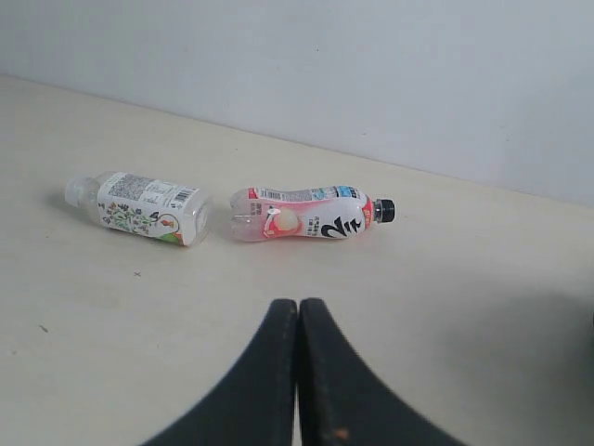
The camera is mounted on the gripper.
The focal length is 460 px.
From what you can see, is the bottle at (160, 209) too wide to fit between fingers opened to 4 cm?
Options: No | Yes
Yes
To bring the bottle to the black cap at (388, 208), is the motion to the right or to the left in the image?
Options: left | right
right
